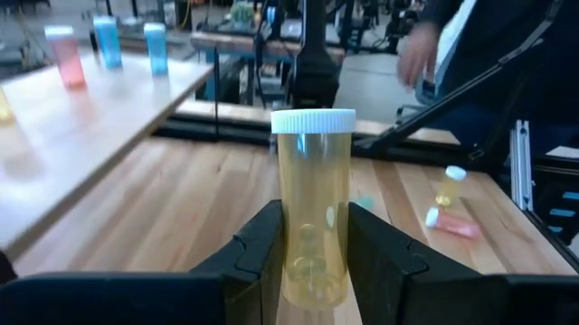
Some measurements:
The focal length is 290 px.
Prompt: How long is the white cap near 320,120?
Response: 2.7 cm.

